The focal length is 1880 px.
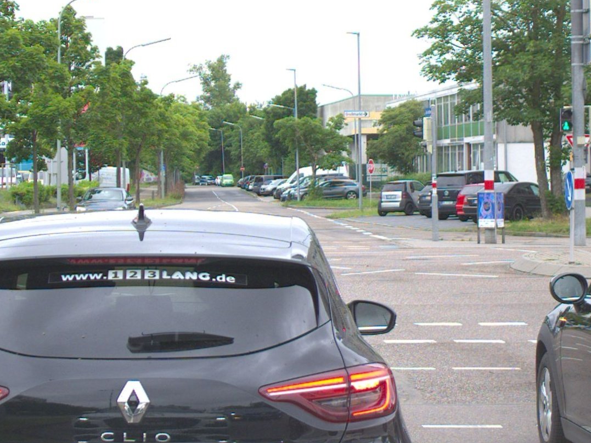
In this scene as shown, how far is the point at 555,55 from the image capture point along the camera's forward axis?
55515 mm

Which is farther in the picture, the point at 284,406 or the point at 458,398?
the point at 458,398

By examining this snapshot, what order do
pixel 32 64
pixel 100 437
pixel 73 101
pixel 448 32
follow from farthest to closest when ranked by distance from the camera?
pixel 73 101, pixel 448 32, pixel 32 64, pixel 100 437

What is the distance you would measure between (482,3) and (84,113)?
19.5m

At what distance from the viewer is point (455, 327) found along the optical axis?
20.3m

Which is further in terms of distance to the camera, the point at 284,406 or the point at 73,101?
the point at 73,101

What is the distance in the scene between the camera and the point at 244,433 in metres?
5.33

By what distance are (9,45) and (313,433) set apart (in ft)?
164

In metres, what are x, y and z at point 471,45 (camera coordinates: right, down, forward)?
(5.59, -5.57, 60.01)

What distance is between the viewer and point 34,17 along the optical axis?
57.7 meters

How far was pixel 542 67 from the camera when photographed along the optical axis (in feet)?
182

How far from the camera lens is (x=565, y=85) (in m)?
57.9

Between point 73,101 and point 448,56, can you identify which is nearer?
point 448,56

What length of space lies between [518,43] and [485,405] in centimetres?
4512

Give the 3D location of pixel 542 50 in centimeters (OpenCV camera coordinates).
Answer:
(747, -516, 5720)

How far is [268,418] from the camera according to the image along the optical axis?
5.32m

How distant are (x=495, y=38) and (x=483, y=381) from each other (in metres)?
43.3

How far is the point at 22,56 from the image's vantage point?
54404 mm

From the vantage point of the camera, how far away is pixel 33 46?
179 ft

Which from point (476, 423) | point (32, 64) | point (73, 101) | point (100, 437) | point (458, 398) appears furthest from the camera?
point (73, 101)

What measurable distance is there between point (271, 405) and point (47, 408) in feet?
2.11

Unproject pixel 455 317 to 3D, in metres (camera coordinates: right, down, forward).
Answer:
(1.83, 1.09, 21.63)

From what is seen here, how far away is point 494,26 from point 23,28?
47.1ft
